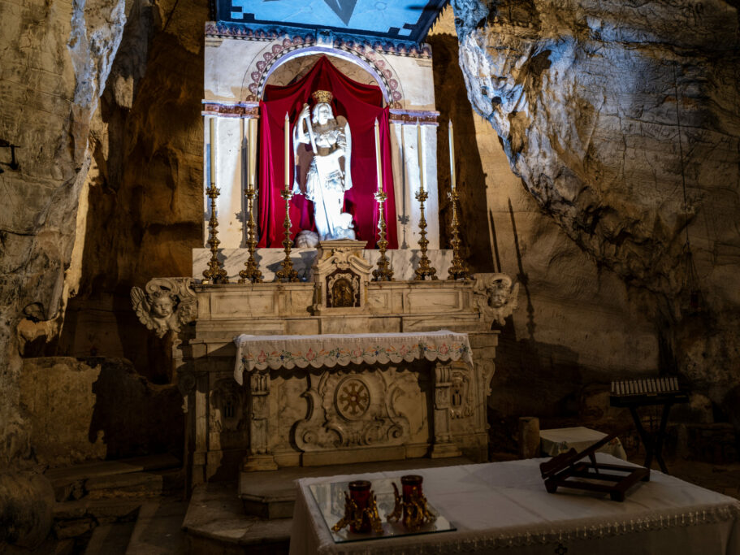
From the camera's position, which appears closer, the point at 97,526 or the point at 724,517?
the point at 724,517

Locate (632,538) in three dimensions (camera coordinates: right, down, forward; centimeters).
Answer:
(118, 117, 277)

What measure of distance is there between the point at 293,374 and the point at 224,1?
16.9ft

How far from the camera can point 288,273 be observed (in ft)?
22.1

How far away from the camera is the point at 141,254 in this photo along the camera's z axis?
12738 millimetres

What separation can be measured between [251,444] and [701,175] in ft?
21.9

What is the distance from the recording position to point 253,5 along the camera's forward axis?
27.4ft

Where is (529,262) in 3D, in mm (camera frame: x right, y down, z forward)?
(2693, -261, 10479)

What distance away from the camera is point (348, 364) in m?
6.07

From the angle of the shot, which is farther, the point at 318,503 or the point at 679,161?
the point at 679,161

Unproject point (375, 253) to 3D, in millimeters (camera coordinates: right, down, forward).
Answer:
(73, -296, 7820)

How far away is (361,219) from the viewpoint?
8817 millimetres

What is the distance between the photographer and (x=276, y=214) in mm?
8543

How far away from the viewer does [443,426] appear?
6.26 m

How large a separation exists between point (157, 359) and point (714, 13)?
434 inches

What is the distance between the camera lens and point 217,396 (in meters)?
6.25

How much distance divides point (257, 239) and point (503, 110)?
440 cm

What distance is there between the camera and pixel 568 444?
5683 millimetres

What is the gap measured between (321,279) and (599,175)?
4634mm

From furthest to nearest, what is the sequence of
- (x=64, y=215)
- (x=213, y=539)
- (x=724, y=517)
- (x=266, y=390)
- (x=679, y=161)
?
1. (x=679, y=161)
2. (x=64, y=215)
3. (x=266, y=390)
4. (x=213, y=539)
5. (x=724, y=517)

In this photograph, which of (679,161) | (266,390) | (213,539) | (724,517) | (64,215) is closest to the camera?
(724,517)

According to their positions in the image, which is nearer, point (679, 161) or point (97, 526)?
point (97, 526)

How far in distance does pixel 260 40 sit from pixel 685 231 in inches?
253
